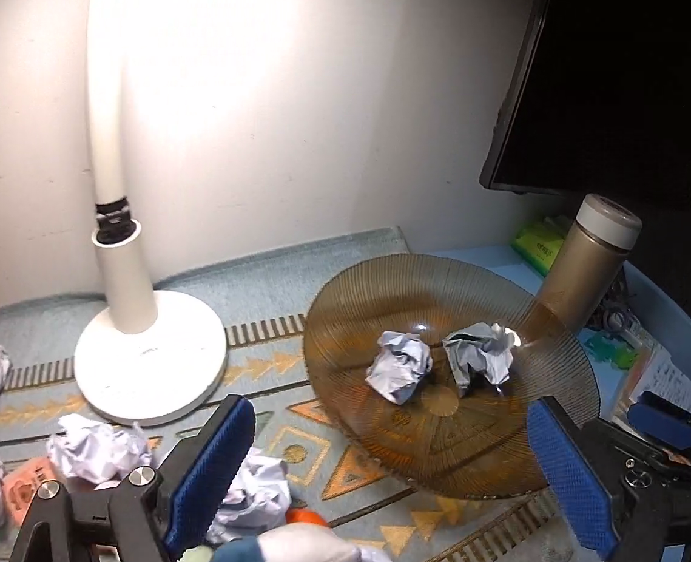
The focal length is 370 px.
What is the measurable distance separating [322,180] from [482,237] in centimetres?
30.2

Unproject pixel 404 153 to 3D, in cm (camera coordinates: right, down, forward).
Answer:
(6.8, -15.2, 42.3)

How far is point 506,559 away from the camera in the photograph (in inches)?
8.18

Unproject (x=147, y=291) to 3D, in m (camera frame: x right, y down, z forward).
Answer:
(-0.185, 0.007, 0.311)

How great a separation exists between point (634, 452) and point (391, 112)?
38.3 centimetres

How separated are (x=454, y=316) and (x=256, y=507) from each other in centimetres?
29.7

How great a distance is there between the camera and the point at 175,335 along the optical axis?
326mm

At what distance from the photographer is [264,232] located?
415mm

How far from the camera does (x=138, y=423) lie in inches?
9.95

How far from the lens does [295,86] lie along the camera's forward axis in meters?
0.325

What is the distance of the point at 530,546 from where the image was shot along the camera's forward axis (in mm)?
215

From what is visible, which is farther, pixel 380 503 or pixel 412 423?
pixel 412 423

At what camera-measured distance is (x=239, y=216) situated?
390 millimetres

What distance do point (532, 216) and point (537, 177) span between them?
0.254 m

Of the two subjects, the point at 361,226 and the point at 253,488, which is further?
the point at 361,226

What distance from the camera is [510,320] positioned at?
378mm

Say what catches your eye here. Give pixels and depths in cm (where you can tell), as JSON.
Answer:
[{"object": "white desk lamp", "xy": [149, 353], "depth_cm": 30.3}, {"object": "gold flask", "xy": [586, 268], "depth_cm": 31.2}, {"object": "dark monitor", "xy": [622, 44], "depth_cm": 26.5}, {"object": "amber ribbed glass plate", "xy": [543, 377]}, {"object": "plush toy", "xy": [295, 556], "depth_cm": 14.1}]

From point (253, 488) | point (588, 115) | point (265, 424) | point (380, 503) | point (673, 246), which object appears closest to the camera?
point (253, 488)
